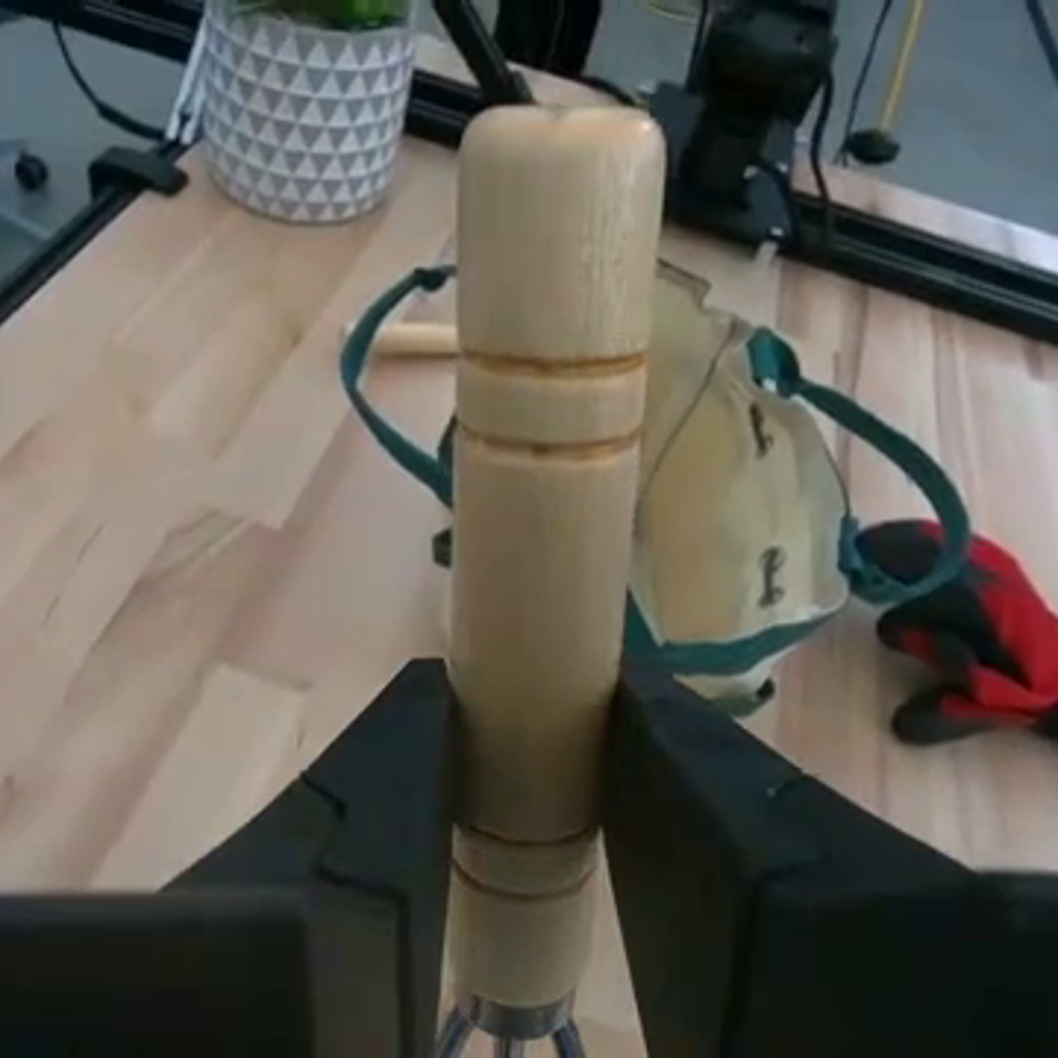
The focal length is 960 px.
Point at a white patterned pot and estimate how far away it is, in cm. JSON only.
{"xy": [310, 86], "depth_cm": 55.9}
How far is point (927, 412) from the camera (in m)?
0.62
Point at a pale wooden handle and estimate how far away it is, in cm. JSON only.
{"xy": [565, 166], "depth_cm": 7.7}
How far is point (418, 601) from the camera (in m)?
0.45
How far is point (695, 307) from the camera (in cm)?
40.2
